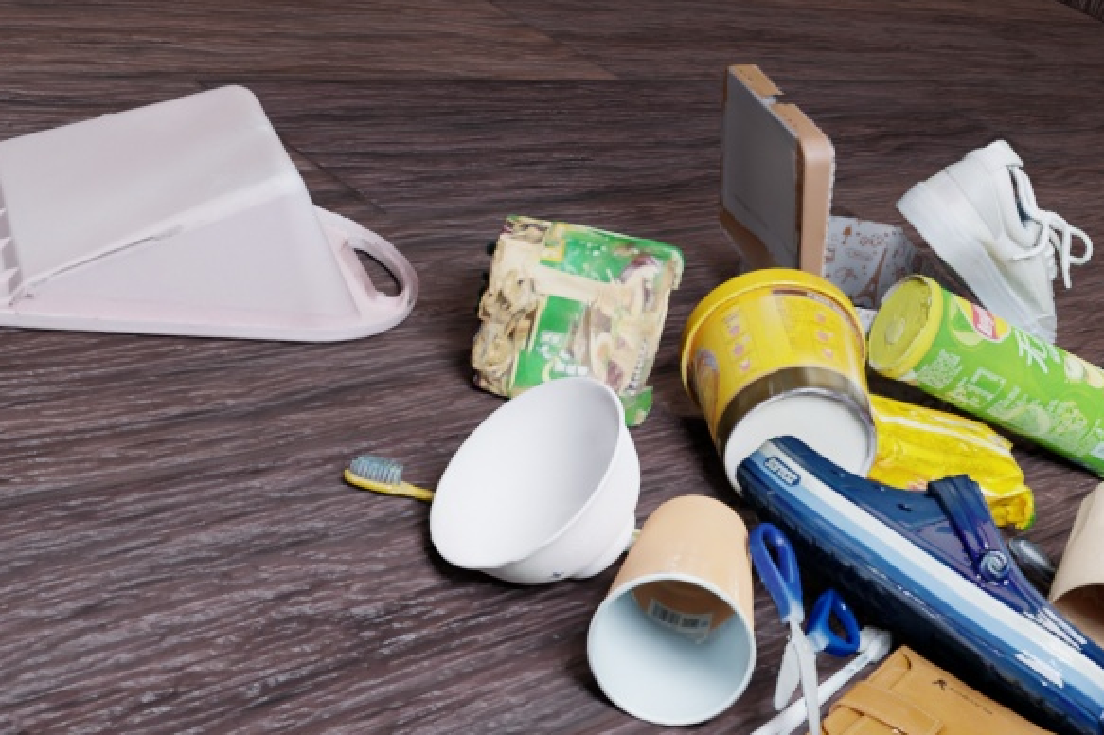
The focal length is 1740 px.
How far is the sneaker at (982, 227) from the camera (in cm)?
123.5
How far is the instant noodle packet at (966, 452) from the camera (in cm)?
113.2
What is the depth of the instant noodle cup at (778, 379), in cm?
106.1
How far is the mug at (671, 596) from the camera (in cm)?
85.9
